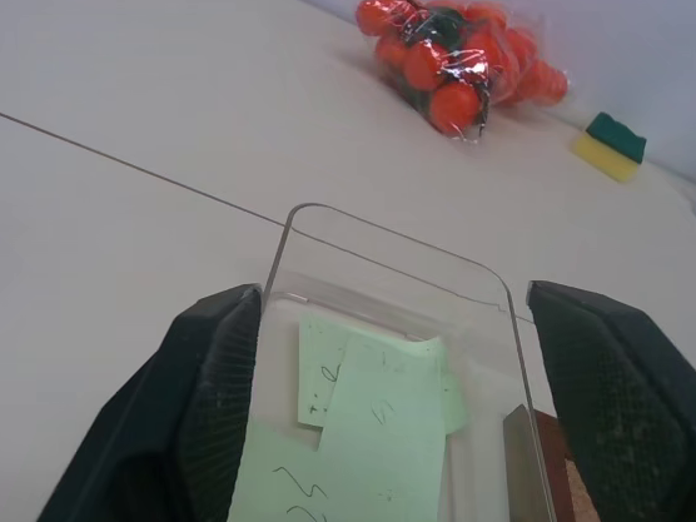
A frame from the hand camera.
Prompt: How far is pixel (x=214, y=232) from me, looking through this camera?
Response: 246 millimeters.

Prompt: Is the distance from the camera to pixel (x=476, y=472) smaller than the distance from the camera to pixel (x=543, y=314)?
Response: No.

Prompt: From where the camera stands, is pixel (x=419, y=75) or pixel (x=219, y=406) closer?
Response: Pixel (x=219, y=406).

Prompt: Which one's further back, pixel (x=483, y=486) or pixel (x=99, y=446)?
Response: Pixel (x=483, y=486).

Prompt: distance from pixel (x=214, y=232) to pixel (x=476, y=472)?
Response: 162 millimeters.

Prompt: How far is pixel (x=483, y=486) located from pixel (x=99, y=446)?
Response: 174 millimeters.

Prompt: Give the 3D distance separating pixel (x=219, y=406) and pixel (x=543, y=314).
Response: 63 millimeters.

